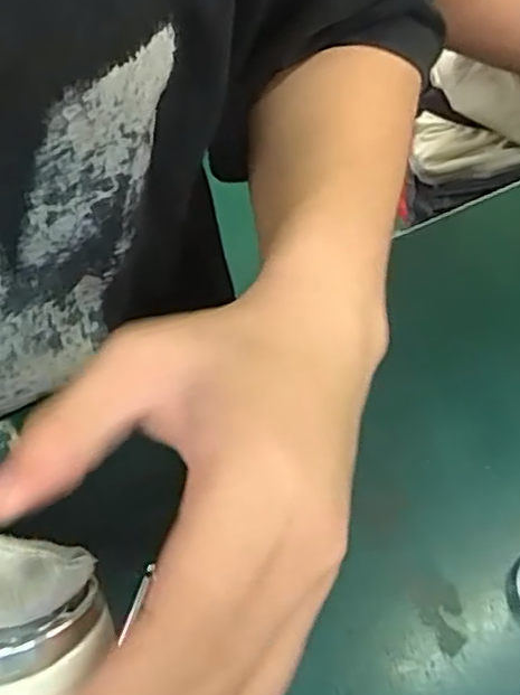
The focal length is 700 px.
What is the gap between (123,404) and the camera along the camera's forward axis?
0.592ft

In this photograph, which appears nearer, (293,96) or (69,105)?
(69,105)

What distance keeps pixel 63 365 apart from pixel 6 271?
0.059 metres

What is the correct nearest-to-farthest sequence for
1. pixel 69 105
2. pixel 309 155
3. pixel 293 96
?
pixel 69 105 → pixel 309 155 → pixel 293 96

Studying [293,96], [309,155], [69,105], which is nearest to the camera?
[69,105]

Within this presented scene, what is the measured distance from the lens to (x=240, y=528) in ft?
0.514

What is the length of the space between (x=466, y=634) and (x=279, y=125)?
0.754 feet

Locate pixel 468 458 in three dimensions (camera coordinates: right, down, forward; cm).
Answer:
(9.3, 5.0, 33.5)

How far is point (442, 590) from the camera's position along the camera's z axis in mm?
298

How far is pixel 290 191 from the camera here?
10.99 inches

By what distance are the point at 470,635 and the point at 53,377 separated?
0.666ft

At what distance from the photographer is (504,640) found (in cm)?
29.6

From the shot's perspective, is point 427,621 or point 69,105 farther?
point 427,621

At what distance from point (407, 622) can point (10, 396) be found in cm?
18.9

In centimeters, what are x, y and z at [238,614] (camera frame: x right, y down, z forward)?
(-0.5, 5.9, 15.5)

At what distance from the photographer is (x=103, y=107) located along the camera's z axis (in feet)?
0.744

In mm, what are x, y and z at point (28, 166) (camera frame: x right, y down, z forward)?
(-78, -61, 227)

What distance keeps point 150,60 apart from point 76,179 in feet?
0.156

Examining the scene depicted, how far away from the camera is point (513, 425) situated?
13.62 inches

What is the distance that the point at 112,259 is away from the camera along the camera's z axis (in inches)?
11.49

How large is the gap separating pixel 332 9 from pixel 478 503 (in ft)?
0.729

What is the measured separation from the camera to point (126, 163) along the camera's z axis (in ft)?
0.834
